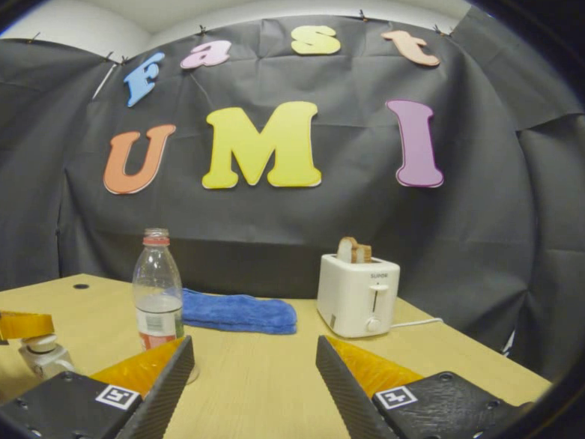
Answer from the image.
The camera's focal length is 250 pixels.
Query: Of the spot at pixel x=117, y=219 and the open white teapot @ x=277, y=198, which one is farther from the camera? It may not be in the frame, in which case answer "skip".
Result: skip
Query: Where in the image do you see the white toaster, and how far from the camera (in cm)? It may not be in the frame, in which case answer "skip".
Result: x=357, y=295, 40.2 cm
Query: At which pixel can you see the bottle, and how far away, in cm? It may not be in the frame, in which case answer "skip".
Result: x=158, y=289, 22.4 cm
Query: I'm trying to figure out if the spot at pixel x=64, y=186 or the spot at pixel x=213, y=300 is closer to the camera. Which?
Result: The spot at pixel x=213, y=300
